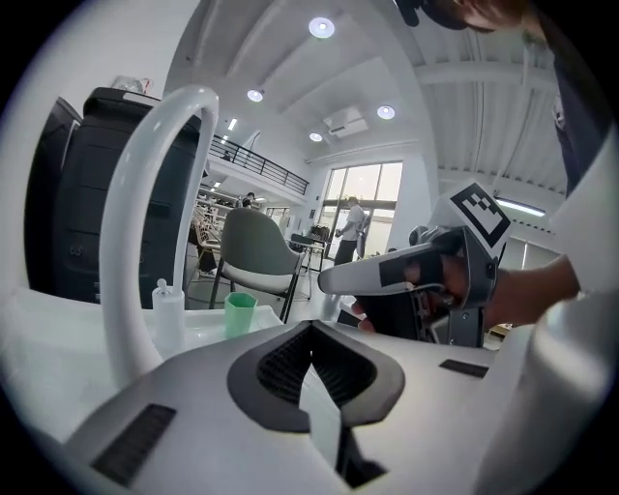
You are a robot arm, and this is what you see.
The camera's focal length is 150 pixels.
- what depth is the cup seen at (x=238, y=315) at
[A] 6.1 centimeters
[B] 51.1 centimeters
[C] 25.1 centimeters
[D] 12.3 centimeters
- C
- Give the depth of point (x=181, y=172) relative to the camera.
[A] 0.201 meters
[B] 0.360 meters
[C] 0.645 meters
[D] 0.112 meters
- B
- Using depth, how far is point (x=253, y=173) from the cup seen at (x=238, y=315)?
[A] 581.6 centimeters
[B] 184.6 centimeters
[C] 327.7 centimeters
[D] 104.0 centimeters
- A
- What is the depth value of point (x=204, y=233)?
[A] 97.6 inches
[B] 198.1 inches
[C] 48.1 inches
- C
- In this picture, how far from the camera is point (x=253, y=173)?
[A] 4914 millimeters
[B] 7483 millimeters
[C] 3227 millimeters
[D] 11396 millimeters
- A
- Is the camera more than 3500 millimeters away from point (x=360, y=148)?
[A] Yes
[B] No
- A
